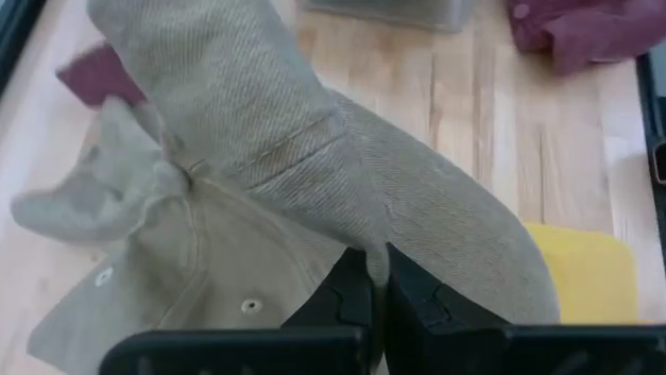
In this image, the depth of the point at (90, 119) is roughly 0.388 m.
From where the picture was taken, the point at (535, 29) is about 0.399 m away.
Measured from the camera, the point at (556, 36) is 0.361 m away.
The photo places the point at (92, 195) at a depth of 0.318 m.
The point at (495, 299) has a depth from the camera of 0.142 m.
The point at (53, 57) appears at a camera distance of 0.416 m.
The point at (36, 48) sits 0.421 m from the camera.
